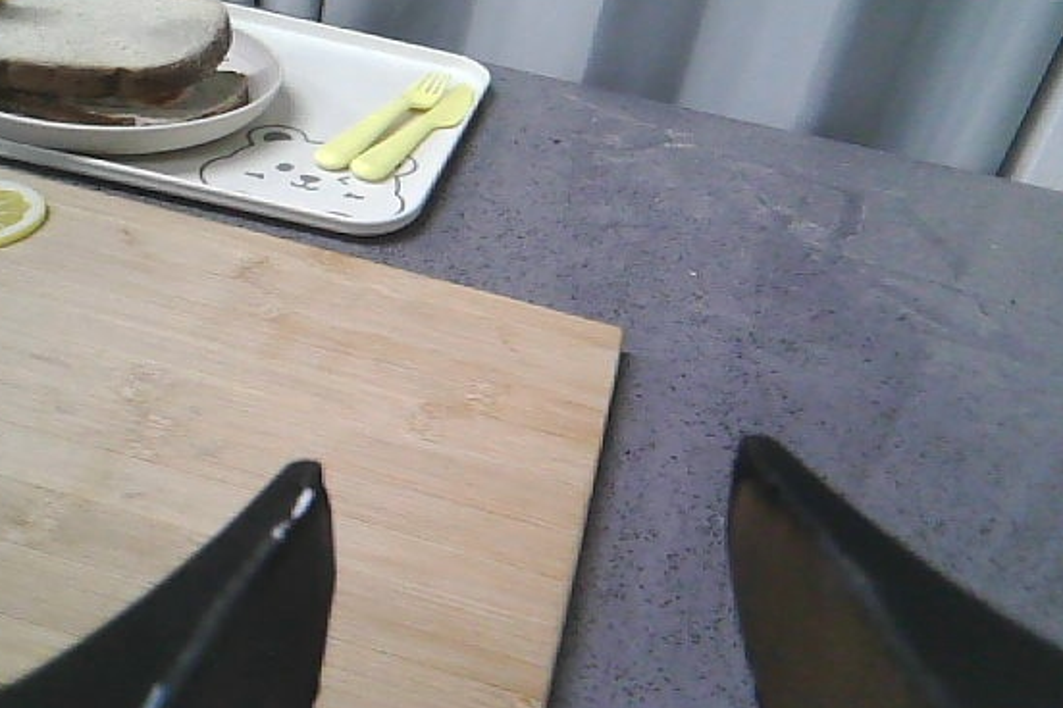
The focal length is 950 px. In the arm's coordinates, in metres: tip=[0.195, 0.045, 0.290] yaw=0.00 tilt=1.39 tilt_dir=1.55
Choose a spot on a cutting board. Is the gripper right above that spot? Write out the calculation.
Cutting board: at (122, 370)
Spot straight below the gripper: below the picture
Error right in the picture ≈ -0.138 m
Error up in the picture ≈ 0.206 m
Picture right, in the arm's axes = (cos(yaw), sin(yaw)) = (cos(0.00), sin(0.00)) = (1.000, 0.000)
Picture up, in the arm's axes = (-sin(yaw), cos(yaw)) = (0.000, 1.000)
Move = error right × picture right + error up × picture up = -0.138 × (1.000, 0.000) + 0.206 × (0.000, 1.000) = (-0.138, 0.206) m
Goal = tip + move = (0.195, 0.045) + (-0.138, 0.206) = (0.057, 0.251) m
Length of the move = √((-0.138)² + 0.206²) = 0.248 m
Lined up (within 0.02 m)? 0.248 ≥ 0.02, so no
